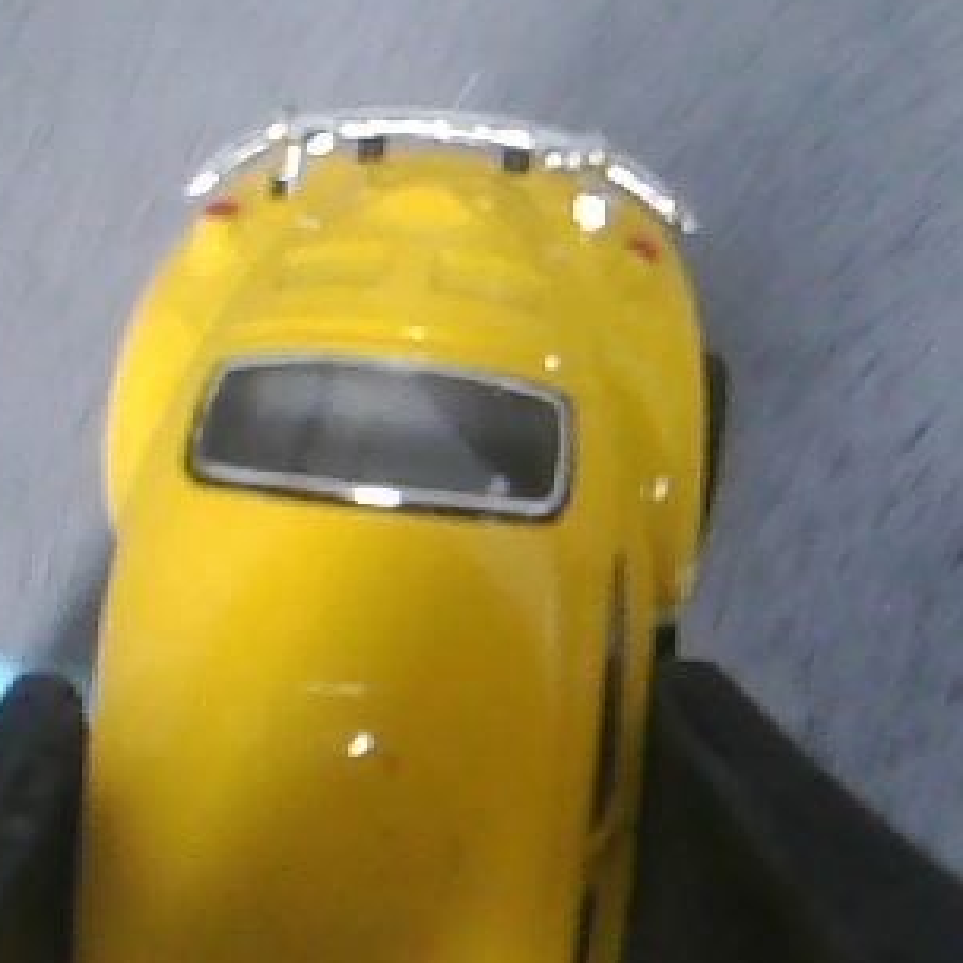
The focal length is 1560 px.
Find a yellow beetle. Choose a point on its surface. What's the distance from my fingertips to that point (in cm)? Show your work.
Where the fingertips would meet: at (354, 859), depth ~ 11.6 cm
Yellow beetle: at (410, 448), depth ~ 10.5 cm
Ahead = object depth - fingertip depth = 10.5 - 11.6 = -1.1 cm
Right of the fingertips ~ 0.4 cm
Down from the fingertips ~ -3.1 cm
Distance = sqrt(ahead**2 + right**2 + down**2) = sqrt((-1.1)**2 + 0.4**2 + (-3.1)**2) = 3.3 cm
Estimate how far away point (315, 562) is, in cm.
10.2
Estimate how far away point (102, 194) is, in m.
0.385
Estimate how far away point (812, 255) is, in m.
0.317
